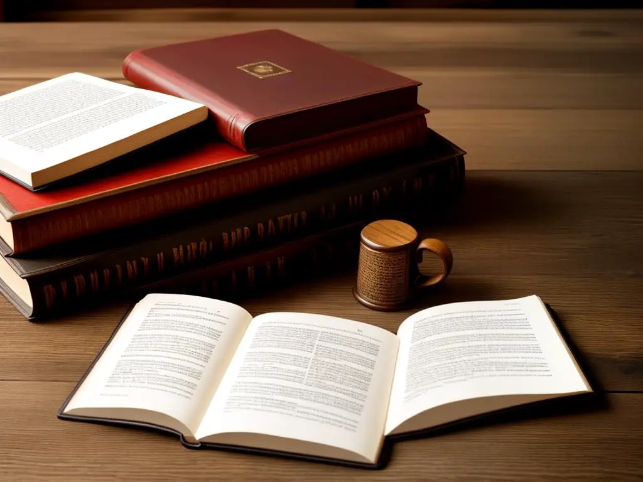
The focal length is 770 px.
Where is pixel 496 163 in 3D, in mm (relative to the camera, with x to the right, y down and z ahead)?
(303, -135, 1343)

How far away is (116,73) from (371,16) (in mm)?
854

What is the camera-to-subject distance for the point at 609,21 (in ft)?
6.77

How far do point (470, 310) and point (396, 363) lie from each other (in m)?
0.12

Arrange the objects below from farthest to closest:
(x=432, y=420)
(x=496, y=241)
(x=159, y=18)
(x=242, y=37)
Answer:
(x=159, y=18) → (x=242, y=37) → (x=496, y=241) → (x=432, y=420)

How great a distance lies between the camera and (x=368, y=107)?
3.59ft

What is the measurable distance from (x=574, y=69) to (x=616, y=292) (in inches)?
34.6

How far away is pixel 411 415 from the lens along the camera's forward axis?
0.76 m

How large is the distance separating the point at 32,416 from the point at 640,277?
2.56 ft

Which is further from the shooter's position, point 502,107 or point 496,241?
point 502,107

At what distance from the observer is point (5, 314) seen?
95 cm

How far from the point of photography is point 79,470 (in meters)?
0.72

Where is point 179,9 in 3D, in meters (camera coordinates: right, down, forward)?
(-0.51, -0.84, 2.80)

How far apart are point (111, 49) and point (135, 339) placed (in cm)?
116

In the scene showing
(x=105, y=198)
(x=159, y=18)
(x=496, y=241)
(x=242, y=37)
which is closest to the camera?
(x=105, y=198)

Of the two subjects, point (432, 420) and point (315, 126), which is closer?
point (432, 420)

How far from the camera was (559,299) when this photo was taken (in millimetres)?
996

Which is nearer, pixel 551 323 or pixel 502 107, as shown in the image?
pixel 551 323

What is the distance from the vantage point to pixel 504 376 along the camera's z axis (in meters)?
0.80

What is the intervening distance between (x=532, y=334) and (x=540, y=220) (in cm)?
35

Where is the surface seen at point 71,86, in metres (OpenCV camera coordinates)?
(-0.36, -0.23, 1.13)

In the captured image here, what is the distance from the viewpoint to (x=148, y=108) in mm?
1036

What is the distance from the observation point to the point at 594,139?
1426 mm
